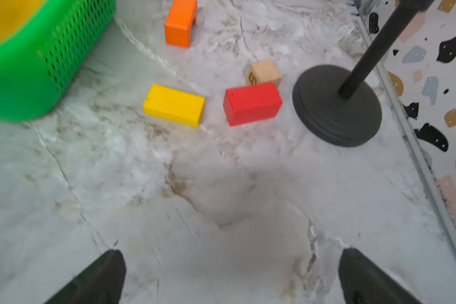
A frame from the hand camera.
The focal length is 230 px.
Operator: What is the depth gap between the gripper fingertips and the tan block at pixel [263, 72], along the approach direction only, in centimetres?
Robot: Close to 20.1 centimetres.
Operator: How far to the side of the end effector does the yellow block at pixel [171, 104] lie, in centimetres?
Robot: About 6.7 centimetres left.
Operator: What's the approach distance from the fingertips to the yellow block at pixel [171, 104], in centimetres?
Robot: Around 16.2 centimetres forward.
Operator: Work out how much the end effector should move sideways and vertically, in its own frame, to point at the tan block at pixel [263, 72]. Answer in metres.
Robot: Shift 0.033 metres right and 0.027 metres up.
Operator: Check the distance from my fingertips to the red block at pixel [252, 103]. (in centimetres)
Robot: About 16.4 centimetres.
